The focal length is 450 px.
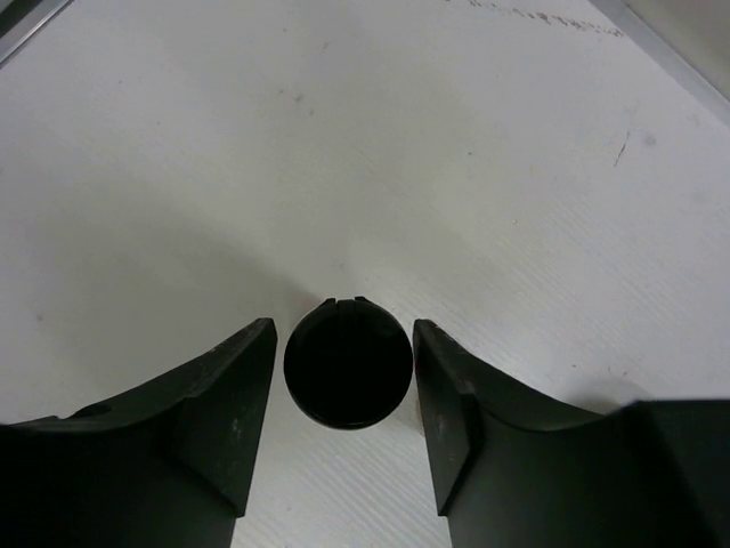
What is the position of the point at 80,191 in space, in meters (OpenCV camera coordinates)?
(-0.145, -0.047, 0.232)

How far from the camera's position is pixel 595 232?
268 mm

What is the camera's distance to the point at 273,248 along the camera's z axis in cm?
24.2

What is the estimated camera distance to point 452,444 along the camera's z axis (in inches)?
3.49

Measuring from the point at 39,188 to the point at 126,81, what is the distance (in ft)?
0.240

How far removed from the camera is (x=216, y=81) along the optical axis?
0.245 meters

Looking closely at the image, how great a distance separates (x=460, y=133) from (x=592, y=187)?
89 mm

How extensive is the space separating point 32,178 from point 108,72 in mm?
70

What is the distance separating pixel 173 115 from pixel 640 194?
0.281 m

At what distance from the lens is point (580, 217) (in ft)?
0.877

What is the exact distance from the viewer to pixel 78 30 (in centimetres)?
23.8

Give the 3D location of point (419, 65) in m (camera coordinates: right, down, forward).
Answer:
(0.037, -0.127, 0.262)

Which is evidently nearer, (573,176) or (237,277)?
(237,277)

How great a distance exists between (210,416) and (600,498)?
69 mm

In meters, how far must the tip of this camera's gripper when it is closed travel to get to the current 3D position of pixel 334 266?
0.099

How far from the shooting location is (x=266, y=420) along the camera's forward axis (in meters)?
0.235

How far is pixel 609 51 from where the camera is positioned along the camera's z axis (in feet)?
0.917

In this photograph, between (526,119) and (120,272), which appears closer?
(120,272)

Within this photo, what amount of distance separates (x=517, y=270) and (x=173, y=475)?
22.9 cm

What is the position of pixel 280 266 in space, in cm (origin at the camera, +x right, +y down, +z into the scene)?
(-4.2, -0.7, 24.2)

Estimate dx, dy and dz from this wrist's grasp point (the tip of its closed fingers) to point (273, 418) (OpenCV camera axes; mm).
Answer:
(-39, 57, 86)

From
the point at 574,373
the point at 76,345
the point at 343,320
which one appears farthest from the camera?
the point at 574,373

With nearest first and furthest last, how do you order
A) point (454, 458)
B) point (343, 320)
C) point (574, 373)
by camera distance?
point (454, 458) → point (343, 320) → point (574, 373)

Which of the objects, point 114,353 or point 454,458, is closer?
point 454,458

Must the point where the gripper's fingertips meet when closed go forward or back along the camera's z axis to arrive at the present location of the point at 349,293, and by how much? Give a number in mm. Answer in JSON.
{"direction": "forward", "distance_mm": 96}

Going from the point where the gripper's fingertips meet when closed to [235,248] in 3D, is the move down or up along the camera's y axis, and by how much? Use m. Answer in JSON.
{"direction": "up", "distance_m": 0.034}

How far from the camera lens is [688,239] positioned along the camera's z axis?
276 millimetres
